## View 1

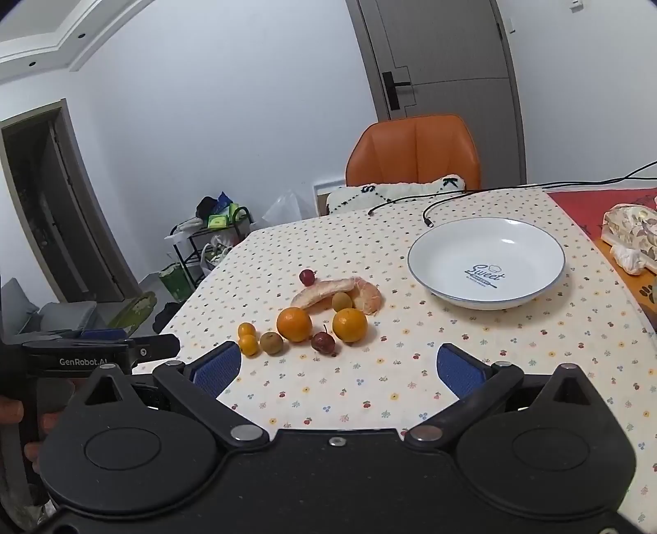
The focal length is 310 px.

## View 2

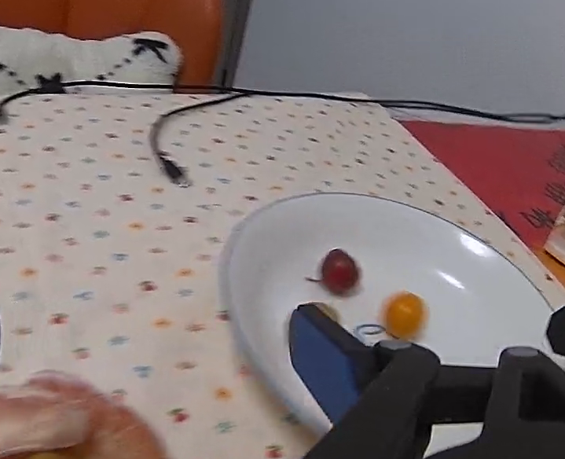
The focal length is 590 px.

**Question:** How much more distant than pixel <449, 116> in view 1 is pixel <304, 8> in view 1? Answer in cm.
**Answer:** 43.4 centimetres

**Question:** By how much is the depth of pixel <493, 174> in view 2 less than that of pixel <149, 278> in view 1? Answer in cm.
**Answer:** 193.9 centimetres

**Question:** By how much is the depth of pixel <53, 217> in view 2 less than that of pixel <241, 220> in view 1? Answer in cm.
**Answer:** 162.4 centimetres

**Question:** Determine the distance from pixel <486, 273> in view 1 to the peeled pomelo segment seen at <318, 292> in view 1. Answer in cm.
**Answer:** 21.9 centimetres

